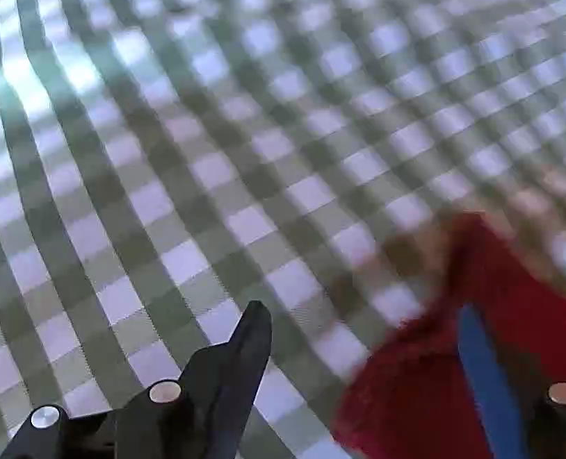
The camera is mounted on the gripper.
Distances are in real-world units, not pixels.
The segment joining the point at [138, 190] and the point at [144, 243] has a length of 2.3 centimeters.
In the real scene, the point at [160, 194] and the point at [179, 161] are separated by 1.7 centimeters, point to point.
The point at [144, 243] sits 15.1 centimeters from the camera.
The point at [138, 190] appears at a camera distance of 16.1 centimeters.
The distance between the lens and the point at [160, 194] is 16.0 centimeters.
The distance between the camera and the point at [227, 431] comes out to 7.6 centimeters.
In this image, the depth of the point at [179, 161] is roughly 16.8 centimeters.
